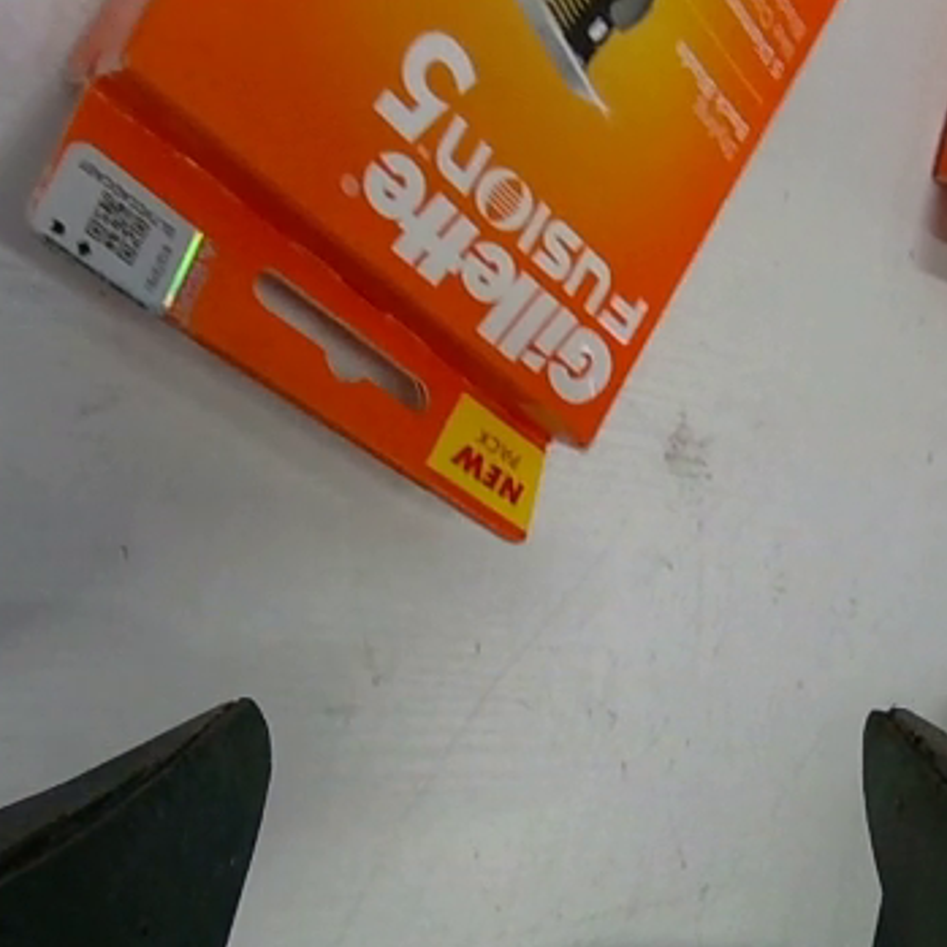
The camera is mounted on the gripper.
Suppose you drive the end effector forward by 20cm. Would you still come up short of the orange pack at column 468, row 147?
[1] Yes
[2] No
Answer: 2
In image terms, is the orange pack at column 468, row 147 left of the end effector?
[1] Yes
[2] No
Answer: 1
